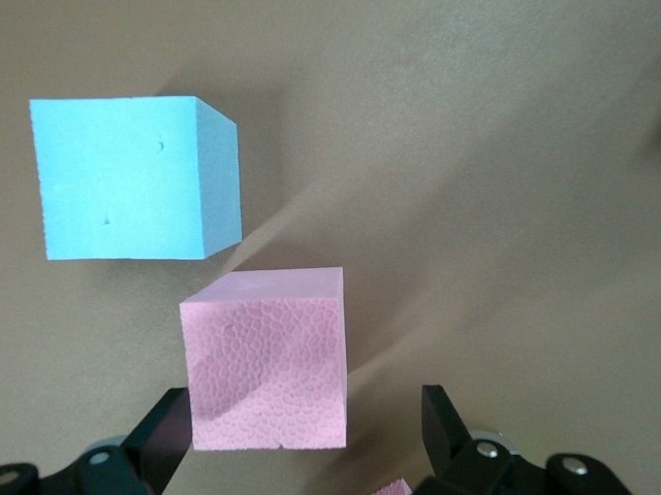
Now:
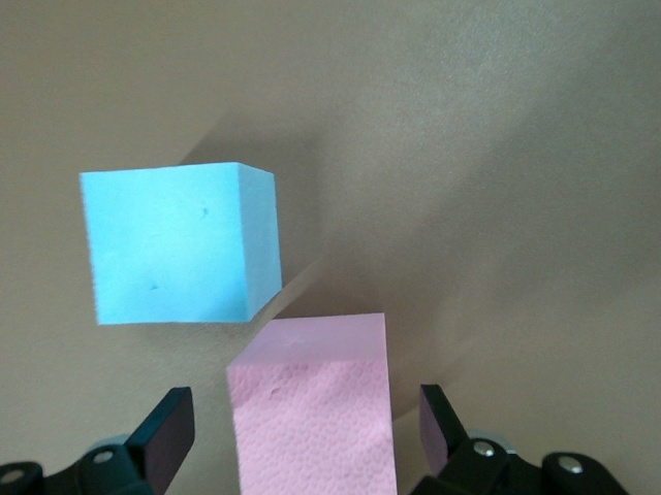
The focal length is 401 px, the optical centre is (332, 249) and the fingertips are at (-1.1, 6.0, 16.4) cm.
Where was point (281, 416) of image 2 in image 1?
[234, 351]
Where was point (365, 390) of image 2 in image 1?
[317, 326]
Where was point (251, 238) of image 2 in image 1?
[209, 178]
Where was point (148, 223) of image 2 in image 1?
[101, 155]
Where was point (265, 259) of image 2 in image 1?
[225, 205]
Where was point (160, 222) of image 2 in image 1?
[114, 155]
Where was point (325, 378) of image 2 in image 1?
[279, 315]
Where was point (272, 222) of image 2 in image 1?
[233, 171]
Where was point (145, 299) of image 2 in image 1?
[96, 234]
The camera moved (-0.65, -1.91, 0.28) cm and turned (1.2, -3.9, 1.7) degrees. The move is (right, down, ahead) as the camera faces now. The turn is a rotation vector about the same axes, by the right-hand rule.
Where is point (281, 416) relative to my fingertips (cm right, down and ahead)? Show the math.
Match in image 1: (234, 351)
Lens distortion: small
Without the rotation = (234, 351) rotated by (-1.2, 3.9, -1.7) degrees = (265, 361)
Parallax in y = 361 - 416 = -55 px
Pixels from centre = 361 - 249 = 112 px
Depth = (focal length × move down - pixels from centre × move ahead) / parallax = (401 × (-1.91) - 112 × 0.28) / (-55) = (-765.91 - 31.36) / (-55) = -797.27 / (-55) = 14.5 cm
Right of the camera = (x - centre x) × depth / focal length = (281 - 332) × 14.5 / 401 = -1.8 cm
Down from the camera = (y - centre y) × depth / focal length = (416 - 249) × 14.5 / 401 = 6.0 cm
Offset = (right, down, depth) - fingertips = (-1.8, 6.0, 14.5) - (-1.1, 6.0, 16.4) = (-0.7, 0.0, -1.9) cm
Is that point where the fingertips would close? yes
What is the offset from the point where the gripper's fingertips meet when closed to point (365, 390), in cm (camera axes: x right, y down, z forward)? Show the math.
Match in image 1: (317, 326)
Lens distortion: small
Without the rotation = (317, 326) rotated by (-1.2, 3.9, -1.7) degrees = (347, 335)
Parallax in y = 335 - 390 = -55 px
Pixels from centre = 335 - 249 = 86 px
Depth = (focal length × move down - pixels from centre × move ahead) / parallax = (401 × (-1.91) - 86 × 0.28) / (-55) = (-765.91 - 24.08) / (-55) = -789.99 / (-55) = 14.4 cm
Right of the camera = (x - centre x) × depth / focal length = (365 - 332) × 14.4 / 401 = 1.2 cm
Down from the camera = (y - centre y) × depth / focal length = (390 - 249) × 14.4 / 401 = 5.1 cm
Offset = (right, down, depth) - fingertips = (1.2, 5.1, 14.4) - (-1.1, 6.0, 16.4) = (2.3, -0.9, -2.0) cm
Is that point where the fingertips would close? maybe
